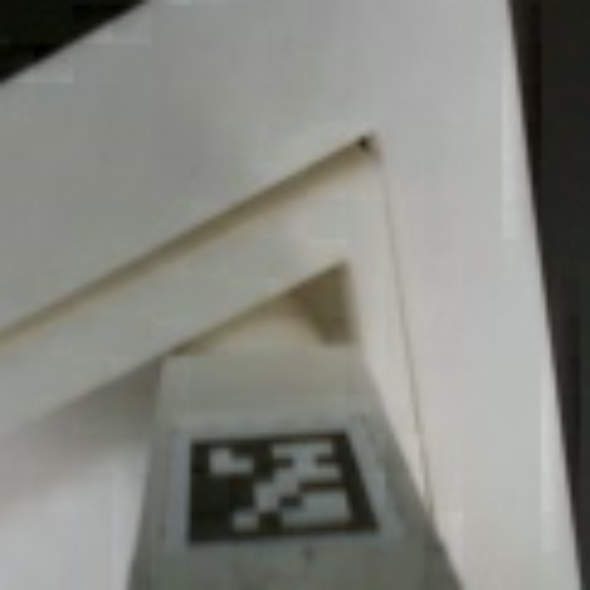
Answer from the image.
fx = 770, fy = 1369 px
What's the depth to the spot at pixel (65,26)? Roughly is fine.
14cm

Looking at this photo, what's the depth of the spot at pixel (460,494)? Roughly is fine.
12cm

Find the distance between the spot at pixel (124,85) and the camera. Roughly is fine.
11cm

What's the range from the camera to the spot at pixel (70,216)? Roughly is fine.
11cm

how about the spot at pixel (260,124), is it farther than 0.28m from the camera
no

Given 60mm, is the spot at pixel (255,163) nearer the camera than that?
no

